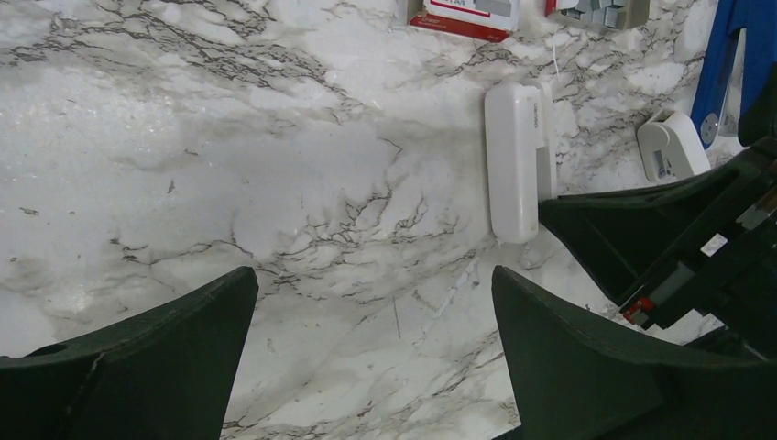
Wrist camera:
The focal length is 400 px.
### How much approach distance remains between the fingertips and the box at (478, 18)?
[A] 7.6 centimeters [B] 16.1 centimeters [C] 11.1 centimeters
[B] 16.1 centimeters

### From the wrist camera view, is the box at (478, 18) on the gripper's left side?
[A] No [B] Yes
[A] No

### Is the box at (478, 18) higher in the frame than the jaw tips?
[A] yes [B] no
[A] yes

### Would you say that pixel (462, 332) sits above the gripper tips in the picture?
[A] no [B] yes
[A] no

